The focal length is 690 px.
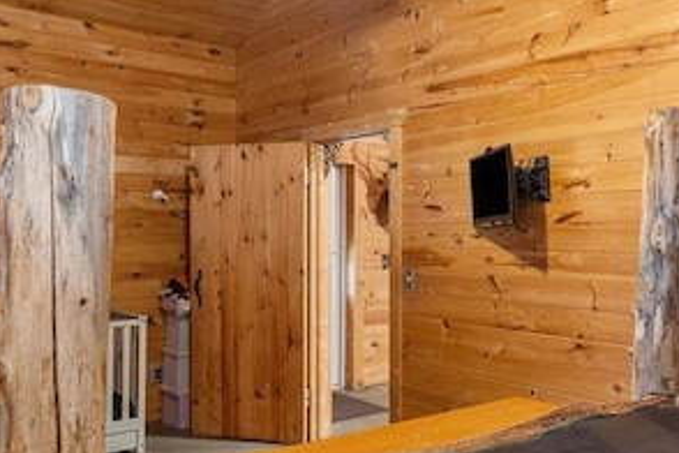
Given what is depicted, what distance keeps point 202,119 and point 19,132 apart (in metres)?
4.57

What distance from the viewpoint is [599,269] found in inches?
115

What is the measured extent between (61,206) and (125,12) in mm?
4334

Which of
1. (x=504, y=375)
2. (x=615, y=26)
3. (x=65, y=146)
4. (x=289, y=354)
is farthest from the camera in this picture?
(x=289, y=354)

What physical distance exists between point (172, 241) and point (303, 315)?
1479 mm

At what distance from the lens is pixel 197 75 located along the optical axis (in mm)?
5745

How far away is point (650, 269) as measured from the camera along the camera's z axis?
206 cm

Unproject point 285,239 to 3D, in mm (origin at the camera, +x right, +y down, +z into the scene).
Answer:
(-324, 90, 4865)

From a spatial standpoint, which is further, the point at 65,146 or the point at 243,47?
the point at 243,47

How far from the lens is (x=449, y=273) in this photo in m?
3.80

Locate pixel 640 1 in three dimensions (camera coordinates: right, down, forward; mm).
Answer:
(1281, -966, 2774)

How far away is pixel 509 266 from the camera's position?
3.41 m

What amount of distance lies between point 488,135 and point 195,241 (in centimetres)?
263

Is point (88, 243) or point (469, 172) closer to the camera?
point (88, 243)

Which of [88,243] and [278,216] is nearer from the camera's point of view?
[88,243]

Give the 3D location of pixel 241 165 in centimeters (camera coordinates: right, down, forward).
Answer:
(-64, -43, 516)

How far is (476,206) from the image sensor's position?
3481 mm

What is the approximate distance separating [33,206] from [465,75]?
2775mm

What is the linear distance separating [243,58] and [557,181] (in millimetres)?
3359

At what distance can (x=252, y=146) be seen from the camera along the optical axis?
16.7ft

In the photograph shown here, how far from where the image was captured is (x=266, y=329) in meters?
4.92

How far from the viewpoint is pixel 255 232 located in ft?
16.6

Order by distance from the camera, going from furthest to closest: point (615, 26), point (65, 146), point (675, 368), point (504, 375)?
point (504, 375)
point (615, 26)
point (675, 368)
point (65, 146)
